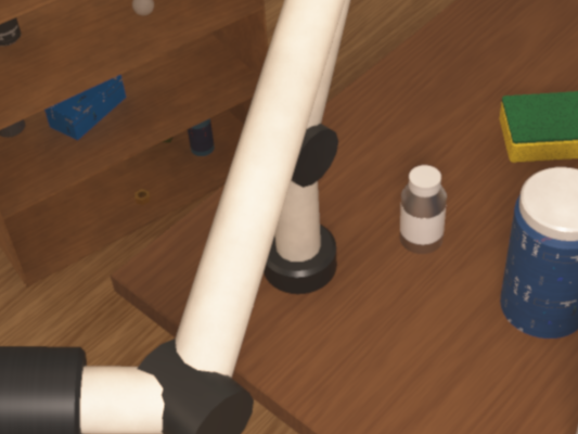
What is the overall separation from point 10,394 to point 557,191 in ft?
1.602

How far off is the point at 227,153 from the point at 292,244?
150.5 cm

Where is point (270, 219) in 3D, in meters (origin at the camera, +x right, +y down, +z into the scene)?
(-0.013, 0.002, 0.696)

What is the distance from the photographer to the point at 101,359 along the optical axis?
81.54 inches

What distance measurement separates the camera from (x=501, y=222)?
1052 mm

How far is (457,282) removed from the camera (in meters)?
1.003

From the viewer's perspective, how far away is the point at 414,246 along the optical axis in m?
1.024

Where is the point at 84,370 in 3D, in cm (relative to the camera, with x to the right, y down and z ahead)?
(-13.3, 9.9, 65.3)

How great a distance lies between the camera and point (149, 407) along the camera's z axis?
2.113 ft

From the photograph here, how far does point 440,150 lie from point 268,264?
263 mm

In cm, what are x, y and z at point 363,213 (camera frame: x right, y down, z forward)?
(7.9, -0.4, 107.1)

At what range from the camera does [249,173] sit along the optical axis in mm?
699

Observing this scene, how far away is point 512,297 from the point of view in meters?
0.935

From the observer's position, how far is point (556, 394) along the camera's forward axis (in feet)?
2.992

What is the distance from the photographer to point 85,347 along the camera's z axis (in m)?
2.094
